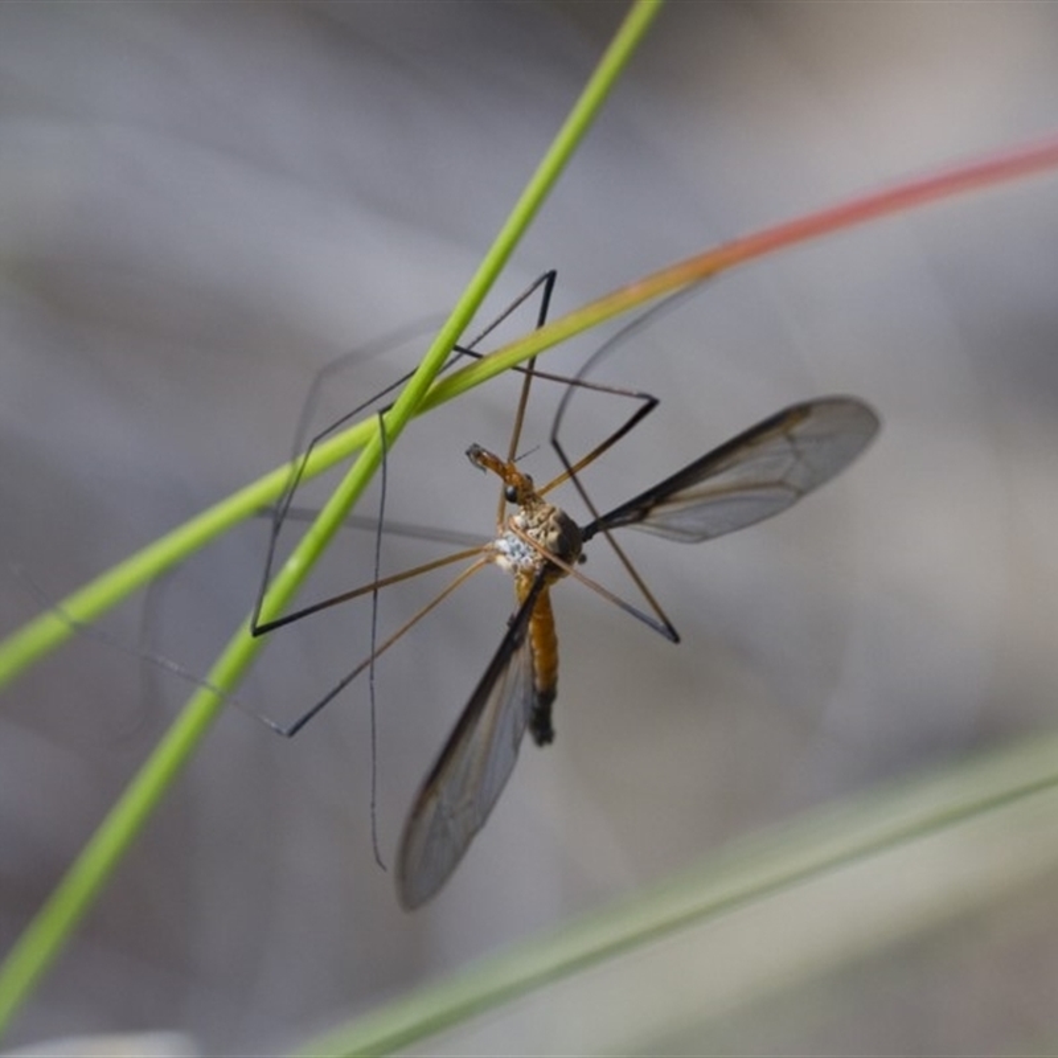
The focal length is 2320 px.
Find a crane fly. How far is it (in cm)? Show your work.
Position in the image: (553, 558)
Opposite edges: (400, 844), (854, 400)
Size in the image = √((854 − 400)² + (844 − 400)²) = 635 px
True size ≈ 3.0 cm
Depth = focal length × true size / size in the image = 2320 × 3.0 / 635 = 11.0 cm
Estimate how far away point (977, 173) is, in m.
0.08
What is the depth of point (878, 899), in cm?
14.3
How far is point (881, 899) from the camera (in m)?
0.14
